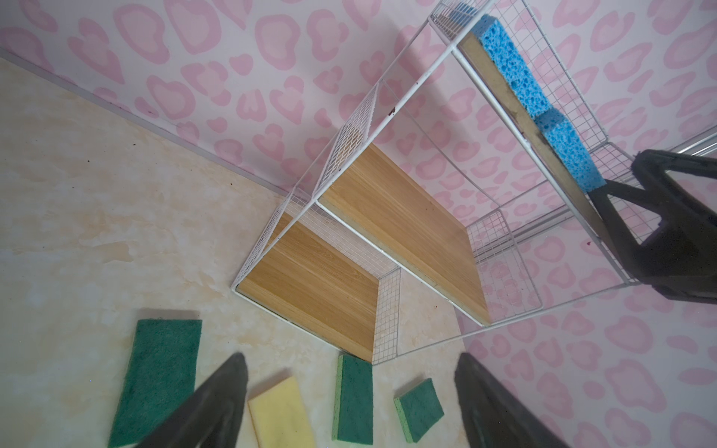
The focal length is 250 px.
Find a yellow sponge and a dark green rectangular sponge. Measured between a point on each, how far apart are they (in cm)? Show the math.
Yellow sponge: pixel (282, 428), depth: about 33.7 cm
Dark green rectangular sponge: pixel (163, 360), depth: about 29.3 cm
Offset across the image: about 16.8 cm
Depth offset = 33.7 - 29.3 = 4.4 cm
Distance = sqrt(offset across the image^2 + depth offset^2) = sqrt(16.8^2 + 4.4^2) = 17.4 cm
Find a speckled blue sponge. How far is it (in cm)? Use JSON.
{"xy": [558, 131], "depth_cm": 18.7}
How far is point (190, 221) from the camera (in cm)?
41.4
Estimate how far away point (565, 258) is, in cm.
67.9
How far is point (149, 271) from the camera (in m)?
0.34
